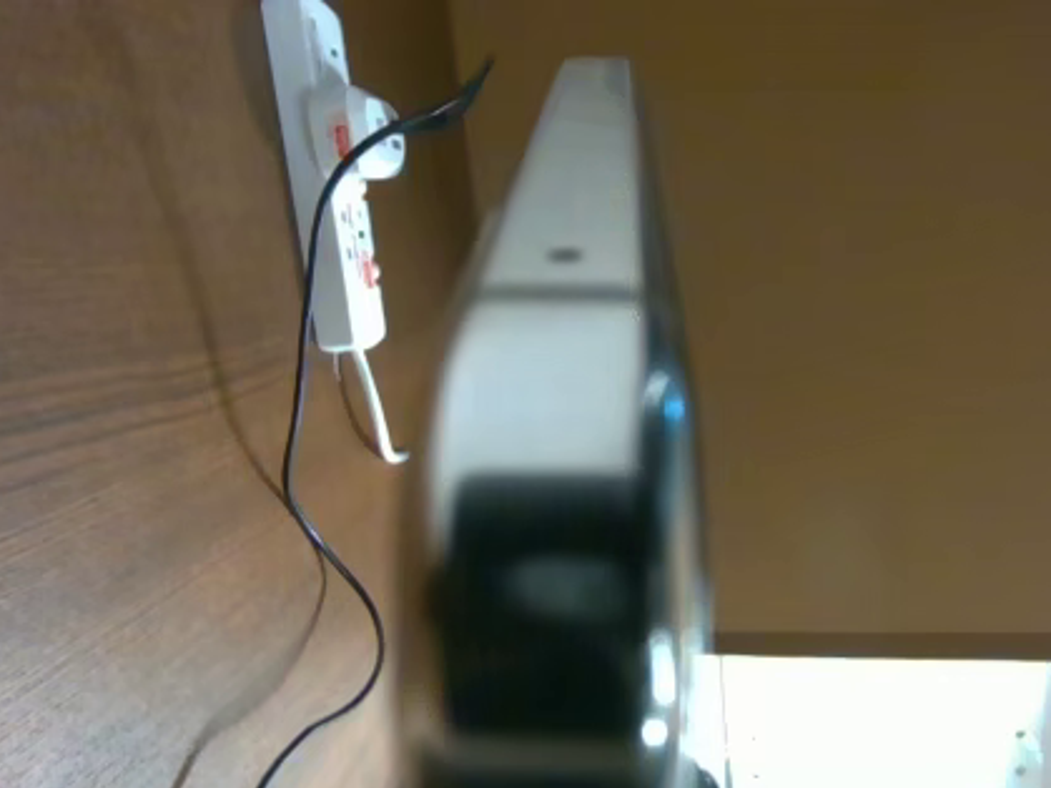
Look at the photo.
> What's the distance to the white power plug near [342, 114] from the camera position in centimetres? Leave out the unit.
45.4
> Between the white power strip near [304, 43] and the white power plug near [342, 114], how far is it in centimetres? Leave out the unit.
5.3
